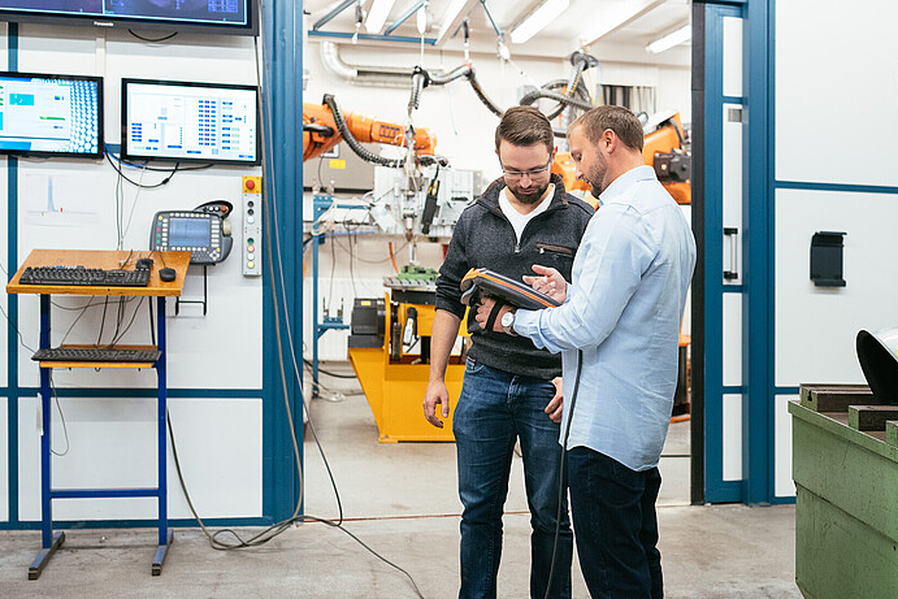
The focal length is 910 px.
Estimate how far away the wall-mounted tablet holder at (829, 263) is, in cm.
420.3
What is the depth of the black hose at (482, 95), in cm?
545.3
